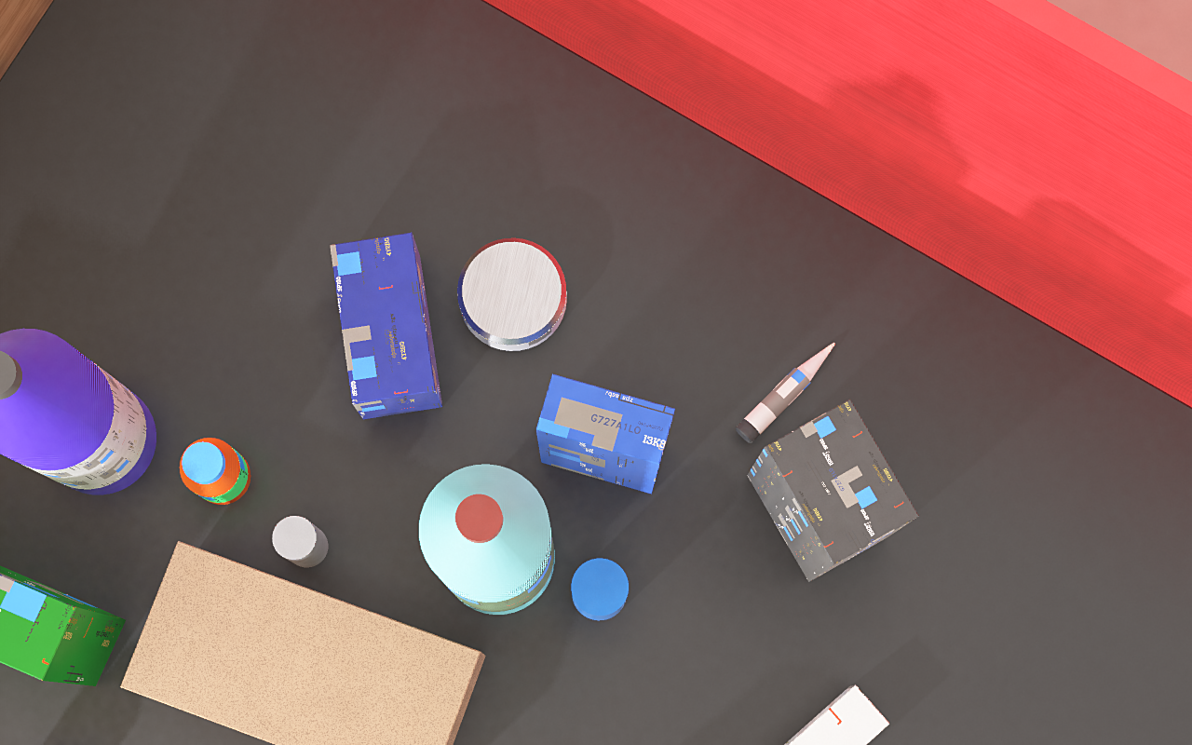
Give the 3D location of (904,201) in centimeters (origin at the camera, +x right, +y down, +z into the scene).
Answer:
(27.0, -15.0, 188.6)

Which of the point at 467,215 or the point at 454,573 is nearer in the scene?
the point at 454,573

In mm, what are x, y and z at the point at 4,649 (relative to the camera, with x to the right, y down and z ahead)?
(-411, 192, 1495)

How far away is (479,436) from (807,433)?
0.295 meters

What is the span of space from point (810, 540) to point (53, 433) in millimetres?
534

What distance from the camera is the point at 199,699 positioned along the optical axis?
1573 mm

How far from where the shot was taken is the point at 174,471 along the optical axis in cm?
168.3

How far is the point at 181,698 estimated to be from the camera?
5.162 ft

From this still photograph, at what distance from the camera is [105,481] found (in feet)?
5.332

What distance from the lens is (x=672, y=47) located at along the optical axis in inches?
72.82

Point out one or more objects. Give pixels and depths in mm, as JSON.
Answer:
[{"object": "marker", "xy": [780, 397], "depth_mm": 1678}, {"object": "bottle", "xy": [214, 471], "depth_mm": 1593}]

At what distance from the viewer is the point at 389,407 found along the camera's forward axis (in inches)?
65.11

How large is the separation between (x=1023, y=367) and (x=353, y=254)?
1.748ft

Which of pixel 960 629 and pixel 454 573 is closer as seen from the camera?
pixel 454 573

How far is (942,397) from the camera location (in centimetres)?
169.6

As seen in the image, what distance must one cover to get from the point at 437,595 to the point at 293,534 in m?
0.133

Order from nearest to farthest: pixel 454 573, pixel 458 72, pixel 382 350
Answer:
pixel 454 573 → pixel 382 350 → pixel 458 72

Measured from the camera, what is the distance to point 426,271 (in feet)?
5.613
